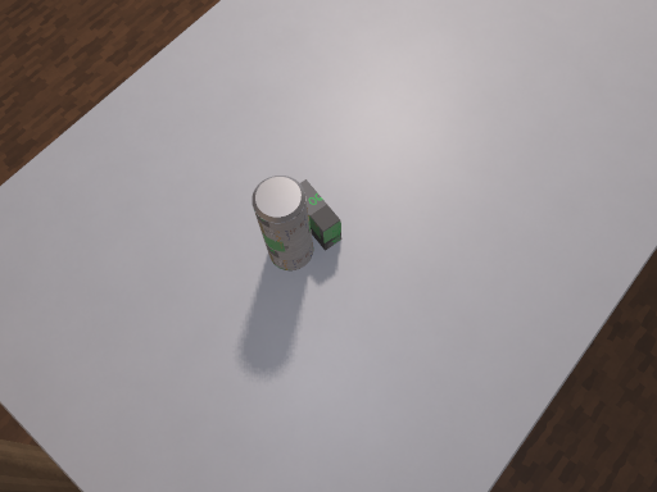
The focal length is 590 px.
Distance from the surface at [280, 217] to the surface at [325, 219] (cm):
9.8
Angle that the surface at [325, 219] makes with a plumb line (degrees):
89
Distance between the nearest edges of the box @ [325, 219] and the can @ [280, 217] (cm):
0.5
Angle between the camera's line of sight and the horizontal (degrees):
66
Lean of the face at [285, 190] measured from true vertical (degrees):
90
